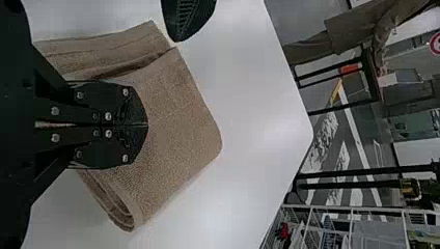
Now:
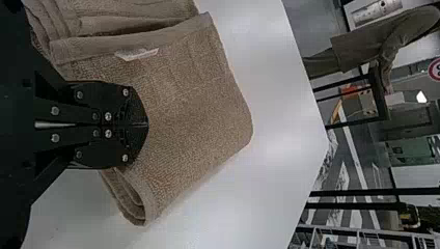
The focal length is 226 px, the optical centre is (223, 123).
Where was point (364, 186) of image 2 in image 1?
[365, 163]
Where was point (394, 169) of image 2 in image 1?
[397, 145]
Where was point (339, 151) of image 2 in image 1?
[340, 132]
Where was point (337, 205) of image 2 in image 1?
[337, 185]
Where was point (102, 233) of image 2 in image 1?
[97, 239]
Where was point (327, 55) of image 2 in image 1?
[322, 38]
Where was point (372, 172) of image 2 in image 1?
[373, 149]
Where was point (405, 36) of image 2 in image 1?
[397, 17]
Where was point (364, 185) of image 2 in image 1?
[365, 162]
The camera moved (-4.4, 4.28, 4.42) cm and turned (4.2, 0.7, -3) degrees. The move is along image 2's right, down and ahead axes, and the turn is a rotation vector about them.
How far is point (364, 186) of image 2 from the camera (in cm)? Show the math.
Match in image 1: (365, 163)
Lens distortion: small
With the camera's turn undone = (365, 163) rotated by (-4.2, -0.7, 3) degrees = (361, 187)
Parallax in x = 361 - 364 = -3 px, too small to triangulate
Depth by eye ≈ 510.2 cm
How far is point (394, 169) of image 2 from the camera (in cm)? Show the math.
Match in image 1: (397, 145)
Lens distortion: small
With the camera's turn undone = (397, 145) rotated by (-4.2, -0.7, 3) degrees = (393, 171)
Parallax in y = 171 - 169 = 2 px, too small to triangulate
Depth by eye ≈ 875.4 cm
